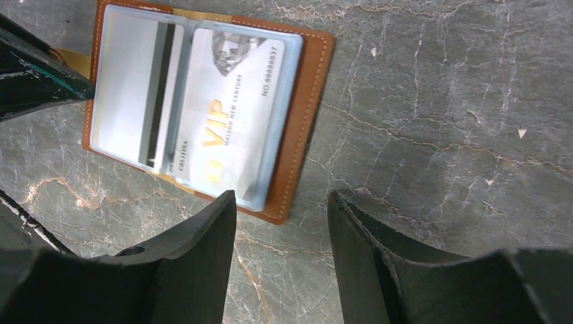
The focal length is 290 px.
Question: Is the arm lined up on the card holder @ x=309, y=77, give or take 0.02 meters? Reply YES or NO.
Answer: NO.

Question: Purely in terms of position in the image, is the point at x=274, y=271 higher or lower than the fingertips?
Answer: Lower.

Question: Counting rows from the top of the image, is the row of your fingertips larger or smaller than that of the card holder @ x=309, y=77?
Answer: Larger.

